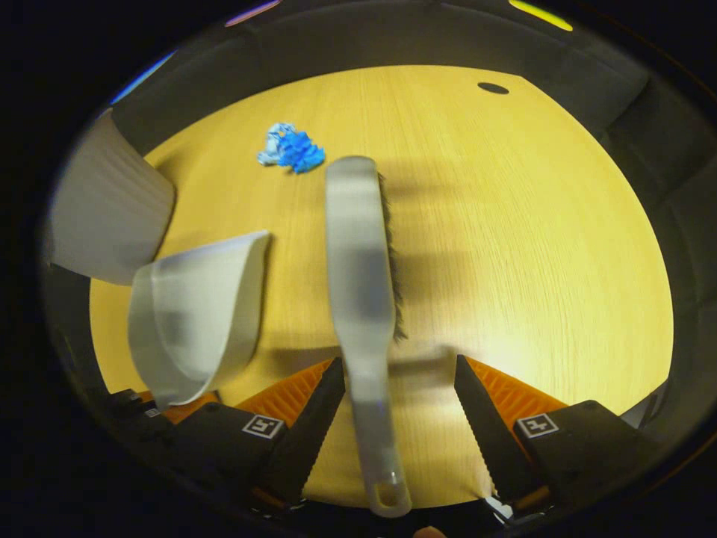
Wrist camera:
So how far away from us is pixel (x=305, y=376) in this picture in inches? 4.6
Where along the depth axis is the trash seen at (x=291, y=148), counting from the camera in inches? 7.9
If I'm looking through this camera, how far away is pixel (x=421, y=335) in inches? 5.9
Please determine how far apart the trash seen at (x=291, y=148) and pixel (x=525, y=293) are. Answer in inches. 9.8
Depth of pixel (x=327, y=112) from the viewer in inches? 9.3
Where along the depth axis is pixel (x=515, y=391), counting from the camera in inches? 3.2
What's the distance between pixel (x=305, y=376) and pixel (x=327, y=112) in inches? 12.3
